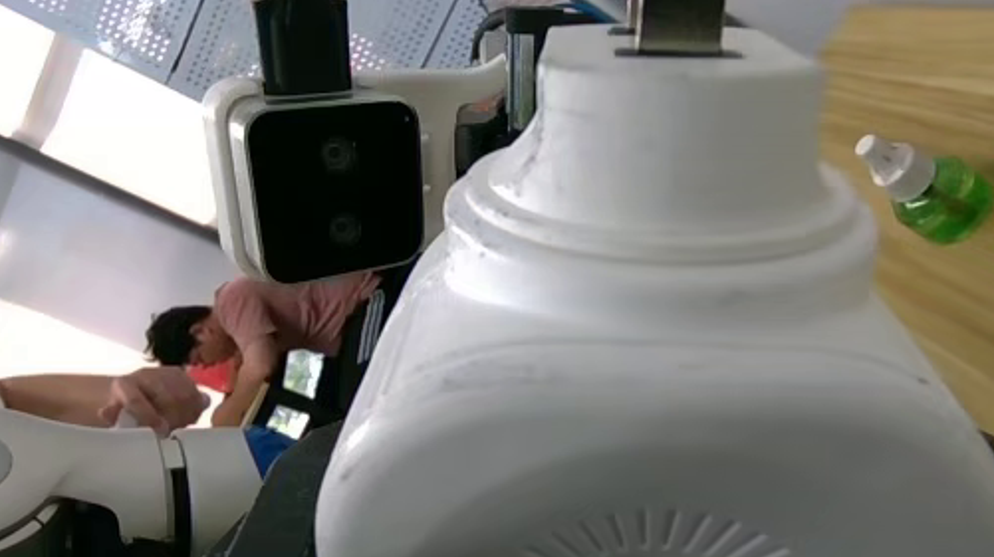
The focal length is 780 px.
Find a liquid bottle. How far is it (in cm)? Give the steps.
Location: (941, 197)
Endpoints: (897, 217), (936, 160)
Size in the image = √((936 - 897)² + (217 - 160)²) = 69 px
Actual size ≈ 4.0 cm
Depth = focal length · actual size / size in the image = 780 · 4.0 / 69 = 45.2 cm
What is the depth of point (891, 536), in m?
0.060
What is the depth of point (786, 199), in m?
0.061
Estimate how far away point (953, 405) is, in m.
0.062
